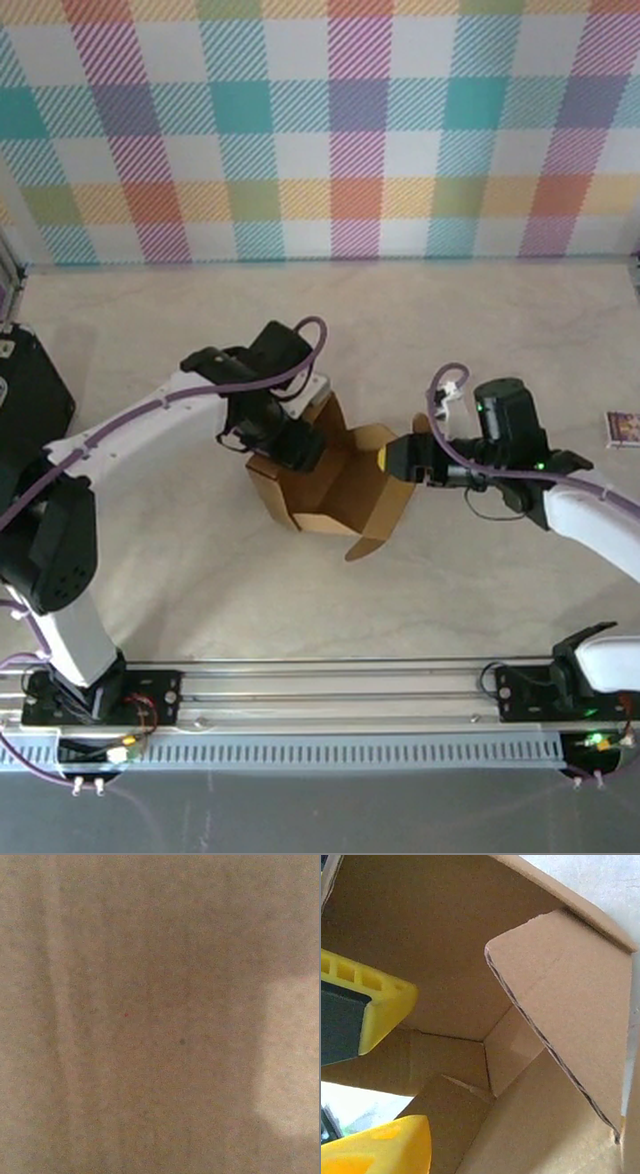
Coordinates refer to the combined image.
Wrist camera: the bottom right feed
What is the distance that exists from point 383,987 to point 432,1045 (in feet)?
0.356

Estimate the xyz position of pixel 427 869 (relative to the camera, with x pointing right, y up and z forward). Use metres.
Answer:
(-0.025, 0.069, 0.164)

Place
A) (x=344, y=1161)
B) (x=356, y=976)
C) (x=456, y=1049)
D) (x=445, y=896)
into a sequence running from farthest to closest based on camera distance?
(x=456, y=1049)
(x=445, y=896)
(x=356, y=976)
(x=344, y=1161)

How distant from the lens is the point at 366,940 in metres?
0.187

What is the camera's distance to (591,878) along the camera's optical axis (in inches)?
9.28

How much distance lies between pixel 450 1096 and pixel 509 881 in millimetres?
144

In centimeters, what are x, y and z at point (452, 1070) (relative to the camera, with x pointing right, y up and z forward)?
(-2.1, -4.1, 26.1)

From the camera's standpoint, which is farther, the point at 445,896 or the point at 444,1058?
the point at 444,1058

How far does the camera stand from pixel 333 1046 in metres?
0.161

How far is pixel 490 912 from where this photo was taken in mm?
191

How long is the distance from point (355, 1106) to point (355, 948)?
1.092ft

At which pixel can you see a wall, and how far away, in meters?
[427, 921], 0.190 meters

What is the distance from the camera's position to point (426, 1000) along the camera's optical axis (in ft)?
0.786

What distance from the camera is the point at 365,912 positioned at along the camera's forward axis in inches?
6.75

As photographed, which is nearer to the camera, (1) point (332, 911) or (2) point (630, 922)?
(1) point (332, 911)

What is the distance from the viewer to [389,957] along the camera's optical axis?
20.3 centimetres

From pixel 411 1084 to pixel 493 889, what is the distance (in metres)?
0.138

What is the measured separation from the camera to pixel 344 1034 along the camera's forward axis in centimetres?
15.7
